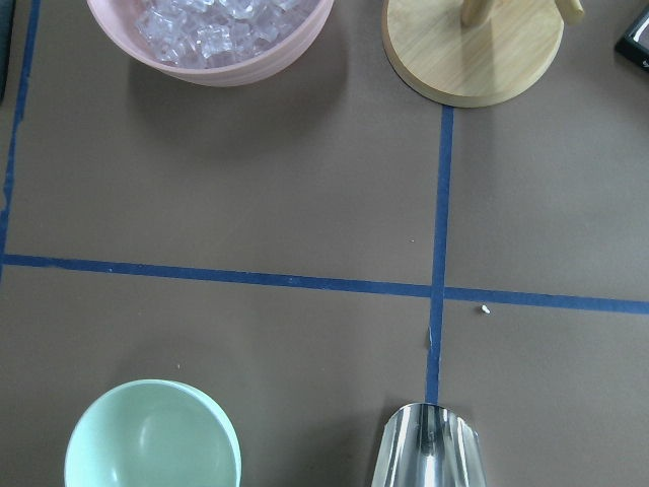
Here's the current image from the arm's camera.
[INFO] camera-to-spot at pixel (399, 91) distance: 40.7 cm.
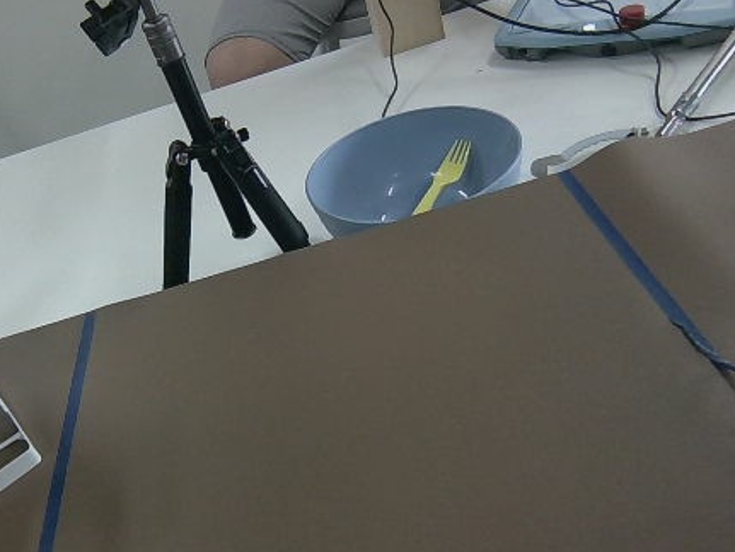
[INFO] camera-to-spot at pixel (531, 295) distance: 53.2 cm.
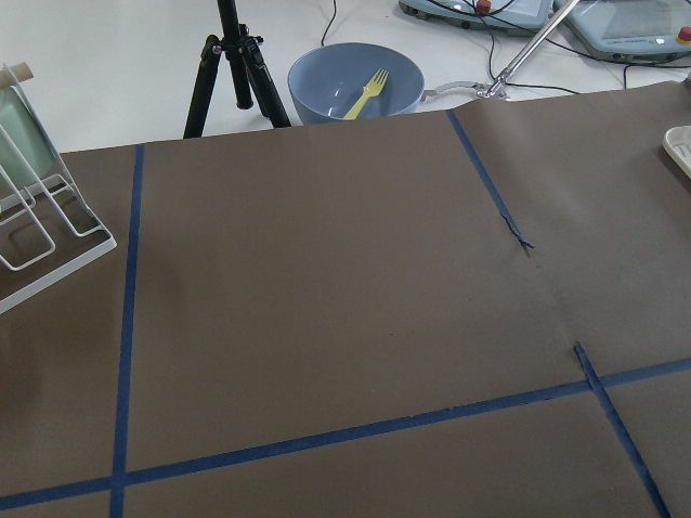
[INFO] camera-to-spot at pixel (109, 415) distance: 41.2 cm.
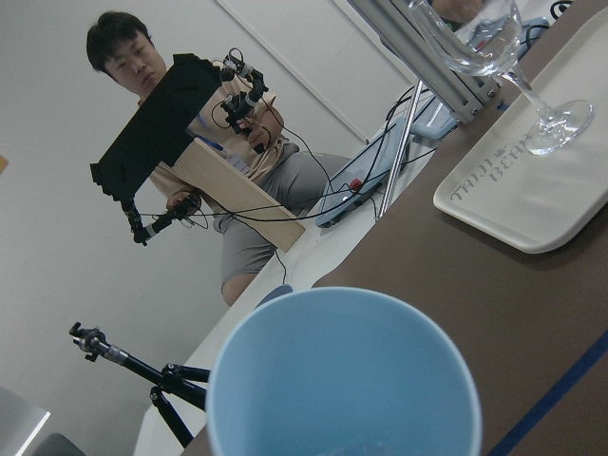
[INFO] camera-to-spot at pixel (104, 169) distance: 114.1 cm.
